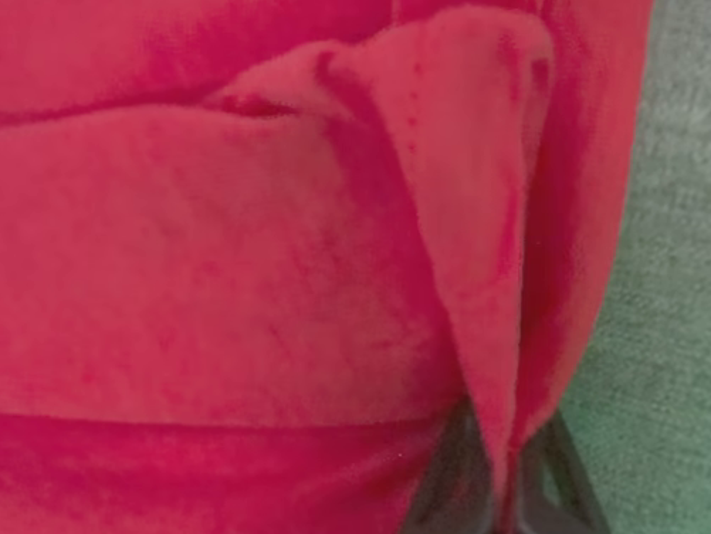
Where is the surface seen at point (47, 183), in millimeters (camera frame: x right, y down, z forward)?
(-39, -10, 98)

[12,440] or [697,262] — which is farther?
[12,440]

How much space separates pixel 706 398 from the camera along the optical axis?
7.8 cm

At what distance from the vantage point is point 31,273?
0.101 meters

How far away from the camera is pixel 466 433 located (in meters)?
0.083

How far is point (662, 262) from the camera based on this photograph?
78 mm

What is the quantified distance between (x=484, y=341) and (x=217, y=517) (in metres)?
0.045

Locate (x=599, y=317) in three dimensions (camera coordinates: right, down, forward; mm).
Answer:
(29, 6, 81)

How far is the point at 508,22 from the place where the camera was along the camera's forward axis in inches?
2.93

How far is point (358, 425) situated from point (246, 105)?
4.2cm

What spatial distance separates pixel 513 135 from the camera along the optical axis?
2.96 inches

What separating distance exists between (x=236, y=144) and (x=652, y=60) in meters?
0.050

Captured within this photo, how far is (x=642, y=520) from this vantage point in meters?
0.081

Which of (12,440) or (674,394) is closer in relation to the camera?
(674,394)

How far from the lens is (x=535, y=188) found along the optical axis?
3.11 inches

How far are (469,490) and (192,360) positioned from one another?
0.134 feet

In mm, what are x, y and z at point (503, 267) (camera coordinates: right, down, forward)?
(16, 0, 76)

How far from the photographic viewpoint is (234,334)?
9.3 centimetres

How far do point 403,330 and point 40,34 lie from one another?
2.42 inches
